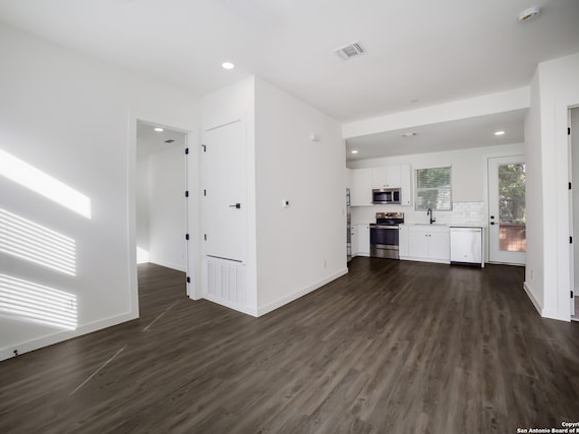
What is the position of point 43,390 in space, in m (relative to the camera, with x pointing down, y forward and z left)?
(1.30, 1.96, 1.84)

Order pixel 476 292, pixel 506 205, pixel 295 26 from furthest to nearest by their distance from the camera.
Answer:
pixel 506 205, pixel 476 292, pixel 295 26

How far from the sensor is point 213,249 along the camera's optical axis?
12.8 ft

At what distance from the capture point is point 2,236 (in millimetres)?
2356

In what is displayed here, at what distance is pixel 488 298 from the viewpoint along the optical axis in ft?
13.4

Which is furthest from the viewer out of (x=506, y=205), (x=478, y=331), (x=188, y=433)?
(x=506, y=205)

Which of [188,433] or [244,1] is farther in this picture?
[244,1]

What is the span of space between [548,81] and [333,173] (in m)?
2.96

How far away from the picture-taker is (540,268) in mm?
3489

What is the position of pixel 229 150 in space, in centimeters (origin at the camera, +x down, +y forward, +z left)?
(-90, 367, 82)

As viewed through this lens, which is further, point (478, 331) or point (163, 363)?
point (478, 331)

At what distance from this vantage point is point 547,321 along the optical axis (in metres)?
3.23

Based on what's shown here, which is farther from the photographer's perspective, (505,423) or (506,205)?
(506,205)

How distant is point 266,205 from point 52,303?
2.47 meters

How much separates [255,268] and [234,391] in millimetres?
1531

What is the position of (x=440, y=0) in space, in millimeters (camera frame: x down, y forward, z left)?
(-1734, 2236, -1198)

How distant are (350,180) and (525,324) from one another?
495cm

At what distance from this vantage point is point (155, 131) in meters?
4.96

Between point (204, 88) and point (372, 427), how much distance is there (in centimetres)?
411

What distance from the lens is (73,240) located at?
110 inches

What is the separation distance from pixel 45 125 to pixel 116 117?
2.29ft

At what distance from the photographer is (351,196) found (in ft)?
25.6

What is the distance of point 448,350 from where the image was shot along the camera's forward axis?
8.59ft
